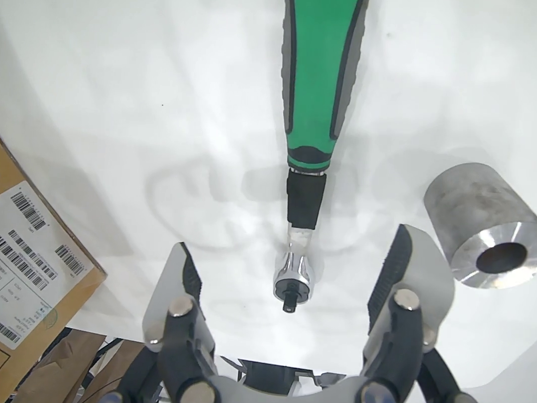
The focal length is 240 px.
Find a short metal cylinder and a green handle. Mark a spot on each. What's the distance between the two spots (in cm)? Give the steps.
Short metal cylinder: pixel (487, 226), depth ≈ 9.0 cm
Green handle: pixel (322, 61), depth ≈ 8.6 cm
Offset in the image plane ≈ 8.8 cm
Depth offset = 9.0 - 8.6 = 0.4 cm
Straight-line distance = √(offset in the image plane² + depth offset²) = √(8.8² + 0.4²) = 8.8 cm
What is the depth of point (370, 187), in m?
0.14
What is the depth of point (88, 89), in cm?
13.1
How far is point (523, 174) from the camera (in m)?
0.12
